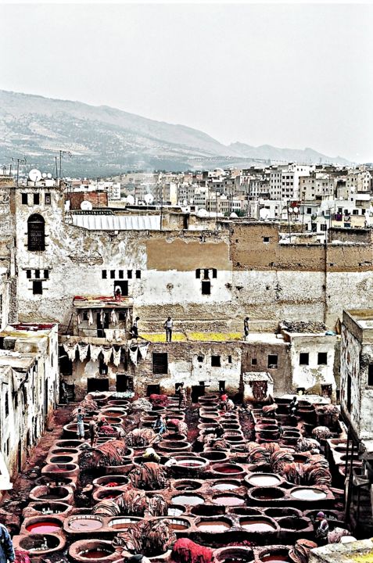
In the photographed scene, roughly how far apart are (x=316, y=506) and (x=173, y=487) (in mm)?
5210

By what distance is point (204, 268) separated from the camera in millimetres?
47031

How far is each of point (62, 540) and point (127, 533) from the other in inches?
79.0

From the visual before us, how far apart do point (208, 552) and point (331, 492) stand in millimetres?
7159

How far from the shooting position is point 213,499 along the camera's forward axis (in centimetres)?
2864

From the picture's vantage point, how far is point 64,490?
94.0 feet

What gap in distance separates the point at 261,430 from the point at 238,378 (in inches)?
270

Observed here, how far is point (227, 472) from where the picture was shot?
31188 millimetres

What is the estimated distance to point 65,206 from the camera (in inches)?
1826

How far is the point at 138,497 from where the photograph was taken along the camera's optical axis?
1065 inches

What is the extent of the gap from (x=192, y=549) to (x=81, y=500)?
21.5ft

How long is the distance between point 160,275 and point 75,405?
978 centimetres

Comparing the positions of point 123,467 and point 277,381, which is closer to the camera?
point 123,467

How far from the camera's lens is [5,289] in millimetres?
42469

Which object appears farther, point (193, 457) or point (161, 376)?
point (161, 376)

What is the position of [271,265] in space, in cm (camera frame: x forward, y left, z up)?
(4744, -504, 95)

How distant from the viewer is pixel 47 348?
3806 centimetres

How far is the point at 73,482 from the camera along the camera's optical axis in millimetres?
29734

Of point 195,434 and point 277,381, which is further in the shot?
point 277,381

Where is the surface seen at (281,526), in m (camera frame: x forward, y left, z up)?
(26.27, -3.09, -8.02)

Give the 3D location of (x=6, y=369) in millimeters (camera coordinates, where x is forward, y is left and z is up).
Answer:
(28672, 6422, -3141)
